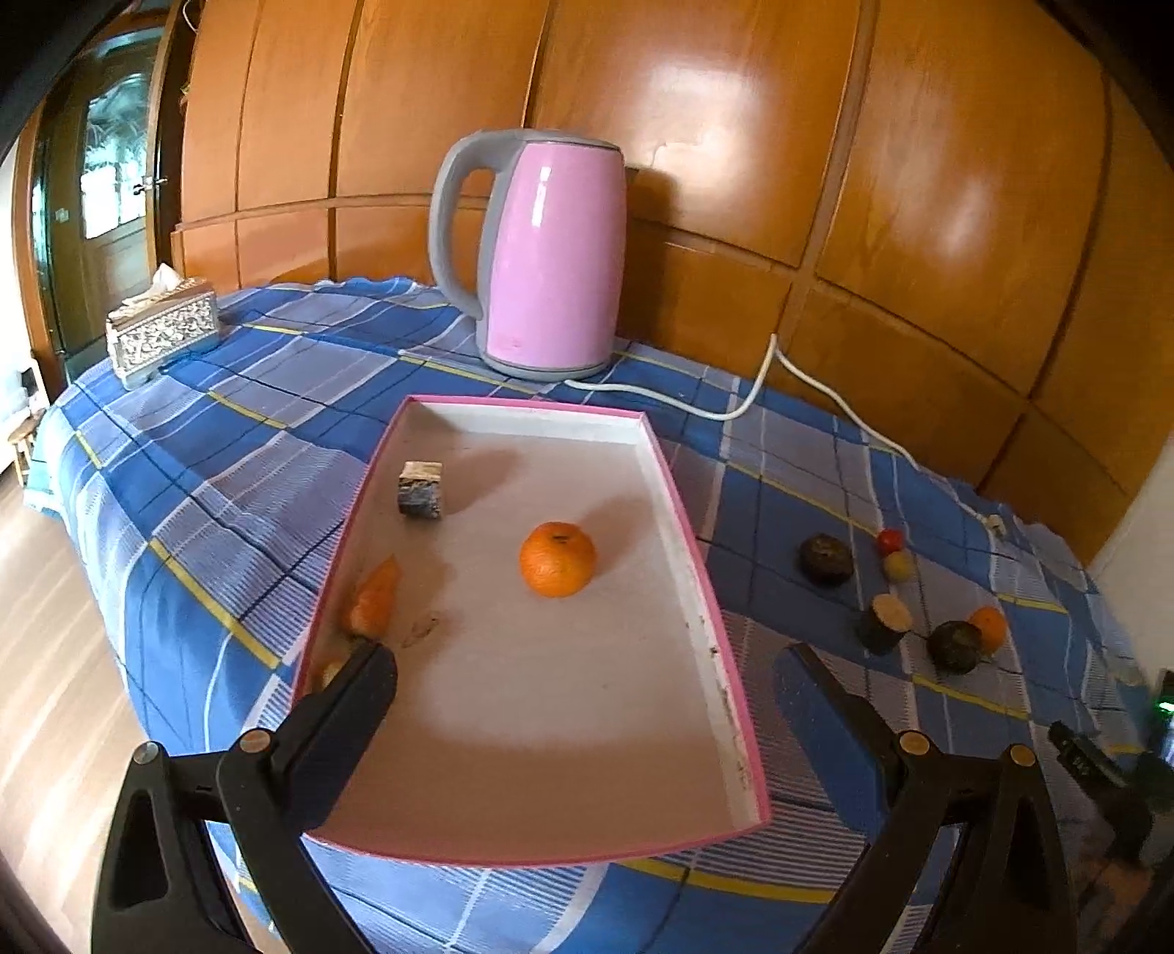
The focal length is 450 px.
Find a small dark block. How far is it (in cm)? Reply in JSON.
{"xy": [420, 490], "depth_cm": 24.3}
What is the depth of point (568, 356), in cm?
41.2
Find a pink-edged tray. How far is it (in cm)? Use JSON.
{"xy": [550, 697], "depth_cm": 19.3}
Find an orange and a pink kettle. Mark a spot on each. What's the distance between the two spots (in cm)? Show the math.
Orange: at (556, 560), depth: about 21.6 cm
Pink kettle: at (551, 257), depth: about 35.0 cm
Offset across the image: about 24.6 cm
Depth offset = 35.0 - 21.6 = 13.4 cm
Straight-line distance = sqrt(offset across the image^2 + depth offset^2) = sqrt(24.6^2 + 13.4^2) = 28.0 cm
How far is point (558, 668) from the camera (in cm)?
20.4
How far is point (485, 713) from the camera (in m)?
0.181
